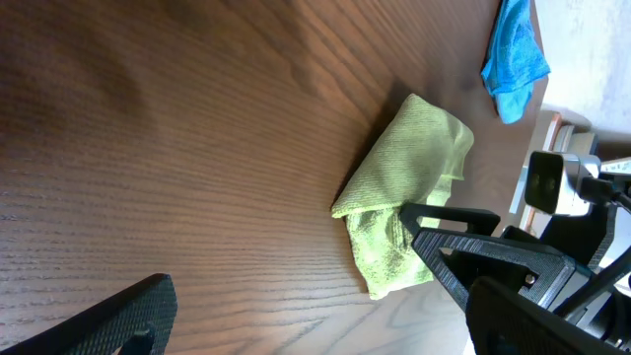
Along the gripper's forward direction, how far do the fingertips have left to the cloth at [410, 167]?
18.6 cm
My fingers vs the cloth at [410, 167]: how far apart, left to right?
8.1 cm to the right
